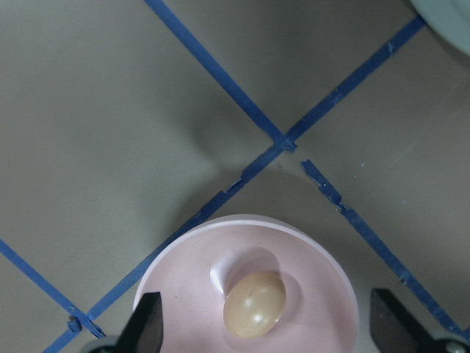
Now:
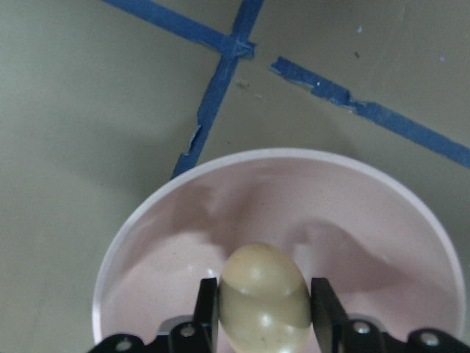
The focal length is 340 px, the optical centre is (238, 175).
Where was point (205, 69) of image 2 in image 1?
[260, 147]
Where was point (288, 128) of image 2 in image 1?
[295, 203]
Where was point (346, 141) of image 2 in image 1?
[327, 226]
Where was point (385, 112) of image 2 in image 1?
[357, 218]
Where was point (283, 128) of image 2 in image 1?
[292, 202]
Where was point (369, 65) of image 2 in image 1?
[360, 187]
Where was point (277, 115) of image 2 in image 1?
[292, 192]
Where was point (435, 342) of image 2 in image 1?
on the gripper
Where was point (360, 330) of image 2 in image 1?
on the gripper
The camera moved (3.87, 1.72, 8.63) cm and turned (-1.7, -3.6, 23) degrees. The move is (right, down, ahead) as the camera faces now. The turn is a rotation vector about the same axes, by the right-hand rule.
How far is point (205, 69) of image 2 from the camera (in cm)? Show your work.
Match in image 1: (260, 147)
Lens distortion: small
Corrected for the turn = (260, 147) rotated by (1.7, 3.6, -23) degrees = (266, 126)
Disparity in x = 266 - 205 = 61 px
Pixels from centre = 266 - 238 = 28 px
Depth = (focal length * move right - pixels from centre * move ahead) / disparity = (340 * 3.87 - 28 * 8.63) / 61 = (1315.8 - 241.64) / 61 = 1074.16 / 61 = 17.6 cm
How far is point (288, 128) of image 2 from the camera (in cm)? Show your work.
Match in image 1: (295, 203)
Lens distortion: small
Corrected for the turn = (295, 203) rotated by (1.7, 3.6, -23) degrees = (321, 164)
Disparity in y = 164 - 128 = 36 px
Pixels from centre = 164 - 175 = -11 px
Depth = (focal length * move down - pixels from centre * move ahead) / disparity = (340 * 1.72 - (-11) * 8.63) / 36 = (584.8 - (-94.93)) / 36 = 679.73 / 36 = 18.9 cm
